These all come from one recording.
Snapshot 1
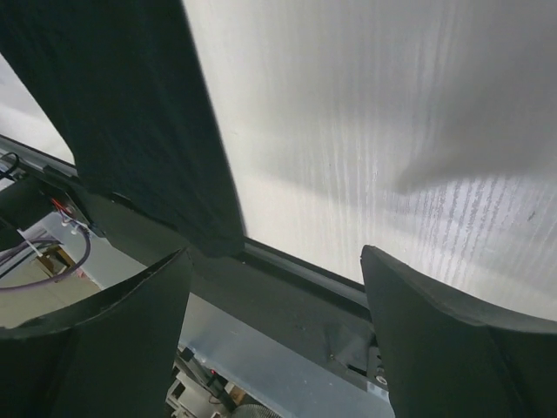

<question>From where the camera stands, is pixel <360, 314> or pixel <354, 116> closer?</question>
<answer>Closer: pixel <354, 116></answer>
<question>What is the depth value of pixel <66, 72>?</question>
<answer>9.3 in or so.</answer>
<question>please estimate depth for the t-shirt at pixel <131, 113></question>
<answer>Somewhere near 8.7 in.</answer>
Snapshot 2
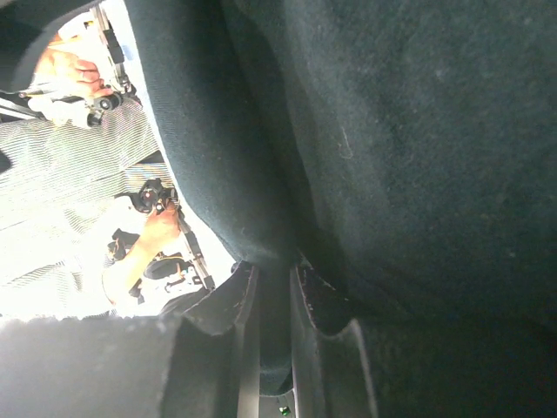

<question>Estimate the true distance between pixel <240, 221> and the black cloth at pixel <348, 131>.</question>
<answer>I get 2.1 in.</answer>
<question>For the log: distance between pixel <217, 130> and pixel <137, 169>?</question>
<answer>The distance is about 37.0 in.</answer>
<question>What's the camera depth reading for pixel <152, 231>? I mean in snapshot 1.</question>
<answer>14.3 in or so.</answer>
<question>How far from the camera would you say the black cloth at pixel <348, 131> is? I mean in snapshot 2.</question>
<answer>3.3 in, roughly.</answer>
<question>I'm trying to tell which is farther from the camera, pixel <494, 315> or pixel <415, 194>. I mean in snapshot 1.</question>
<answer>My answer is pixel <415, 194>.</answer>
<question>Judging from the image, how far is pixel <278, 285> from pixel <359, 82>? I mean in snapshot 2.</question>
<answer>Estimated: 3.0 in.</answer>
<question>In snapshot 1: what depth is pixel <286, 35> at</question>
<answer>5.0 in from the camera.</answer>
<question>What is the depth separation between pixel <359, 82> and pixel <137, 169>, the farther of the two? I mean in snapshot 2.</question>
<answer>That's about 35.2 in.</answer>
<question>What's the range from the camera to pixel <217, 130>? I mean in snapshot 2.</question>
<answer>Somewhere near 4.6 in.</answer>
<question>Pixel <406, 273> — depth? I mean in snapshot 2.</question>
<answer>3.5 in.</answer>
